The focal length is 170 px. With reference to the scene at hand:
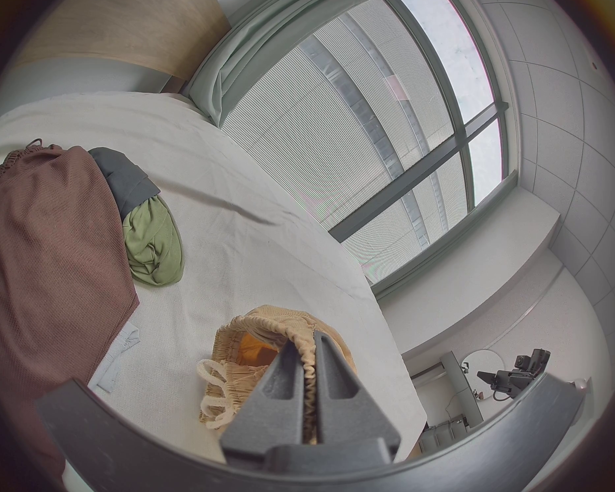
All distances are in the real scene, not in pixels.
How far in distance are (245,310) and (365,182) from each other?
1.388 metres

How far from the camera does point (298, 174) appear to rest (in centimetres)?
119.2

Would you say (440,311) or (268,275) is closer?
(268,275)

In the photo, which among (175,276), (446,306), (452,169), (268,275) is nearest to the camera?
(175,276)

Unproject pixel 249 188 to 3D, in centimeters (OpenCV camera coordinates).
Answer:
(-23.6, -23.4, 65.4)

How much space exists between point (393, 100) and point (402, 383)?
71.58 inches

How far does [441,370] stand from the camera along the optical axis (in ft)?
5.075

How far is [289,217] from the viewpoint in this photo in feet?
2.721

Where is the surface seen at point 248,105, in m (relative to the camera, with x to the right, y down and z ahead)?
(-0.356, -0.848, 0.820)

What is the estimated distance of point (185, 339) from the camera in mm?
184

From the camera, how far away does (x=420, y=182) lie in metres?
1.336

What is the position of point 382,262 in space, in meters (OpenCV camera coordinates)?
(0.861, 0.184, 1.872)

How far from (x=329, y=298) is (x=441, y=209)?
1801mm

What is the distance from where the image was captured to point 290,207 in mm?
977

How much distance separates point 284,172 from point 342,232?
719 millimetres

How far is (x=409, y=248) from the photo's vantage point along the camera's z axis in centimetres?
182.8

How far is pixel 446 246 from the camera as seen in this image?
1729 millimetres

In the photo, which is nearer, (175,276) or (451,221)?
(175,276)

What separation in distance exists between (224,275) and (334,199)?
1.238 meters

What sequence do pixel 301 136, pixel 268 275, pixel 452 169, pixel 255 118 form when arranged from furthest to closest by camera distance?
pixel 452 169 → pixel 301 136 → pixel 255 118 → pixel 268 275

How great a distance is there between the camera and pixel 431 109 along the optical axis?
3.301ft

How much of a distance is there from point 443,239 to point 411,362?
66.19 inches
